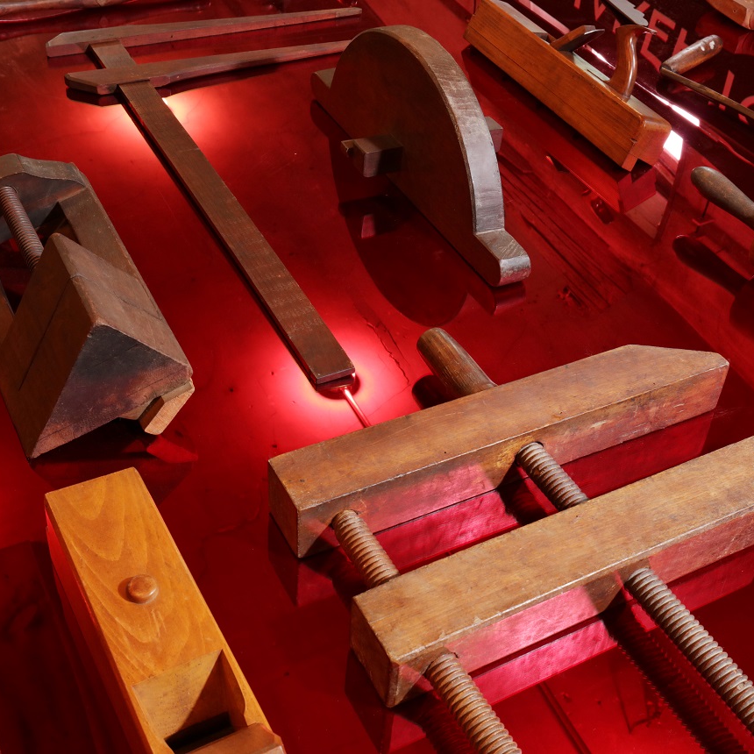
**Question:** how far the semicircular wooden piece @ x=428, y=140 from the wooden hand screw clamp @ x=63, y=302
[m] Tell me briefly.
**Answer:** Looks like 0.43 m.

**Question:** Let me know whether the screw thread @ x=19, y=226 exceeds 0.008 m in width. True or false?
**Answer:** True.

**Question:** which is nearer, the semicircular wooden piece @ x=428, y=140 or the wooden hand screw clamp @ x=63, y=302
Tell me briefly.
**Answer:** It looks like the wooden hand screw clamp is nearer.

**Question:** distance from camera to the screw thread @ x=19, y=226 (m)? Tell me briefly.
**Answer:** 1.33 m, roughly.

